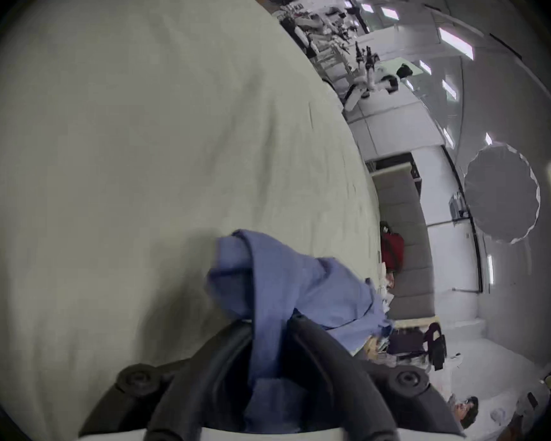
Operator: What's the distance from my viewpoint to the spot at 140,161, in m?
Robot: 0.079m
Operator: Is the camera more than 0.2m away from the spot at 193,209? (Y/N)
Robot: N
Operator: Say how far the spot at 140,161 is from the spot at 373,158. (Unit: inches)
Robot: 124.9in
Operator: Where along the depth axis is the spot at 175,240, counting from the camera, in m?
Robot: 0.093m
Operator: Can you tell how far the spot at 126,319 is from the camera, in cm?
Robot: 5.9cm
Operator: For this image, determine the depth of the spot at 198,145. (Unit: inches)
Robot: 4.5in
